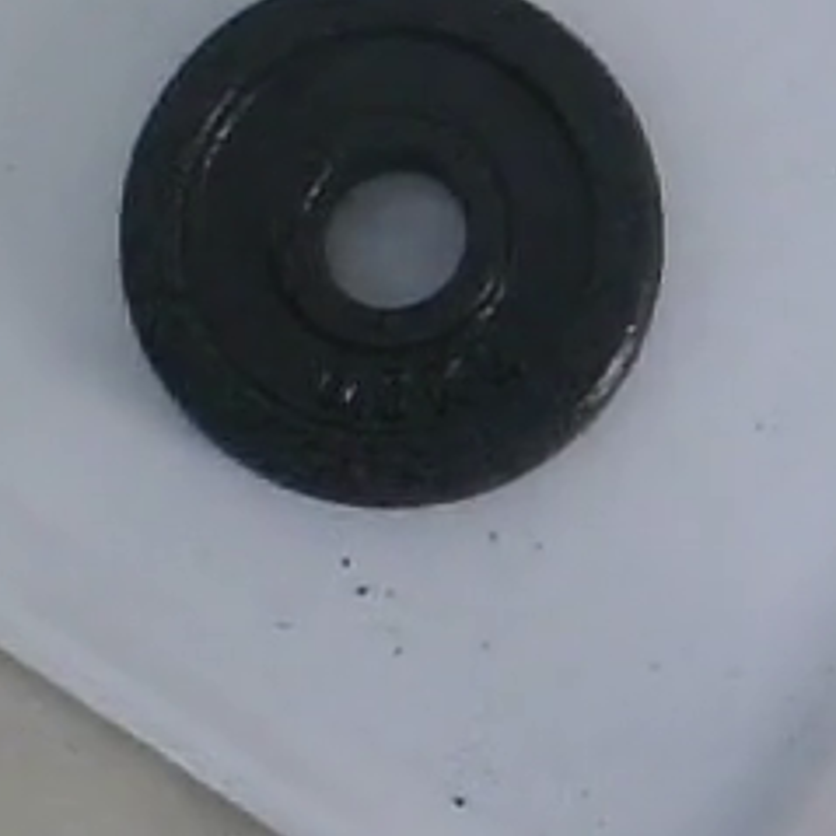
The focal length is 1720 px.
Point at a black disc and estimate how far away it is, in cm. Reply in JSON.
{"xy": [358, 78], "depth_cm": 28.8}
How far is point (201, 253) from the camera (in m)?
0.287
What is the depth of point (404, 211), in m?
0.298
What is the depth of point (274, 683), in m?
0.295
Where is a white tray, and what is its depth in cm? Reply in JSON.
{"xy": [638, 718], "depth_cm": 29.2}
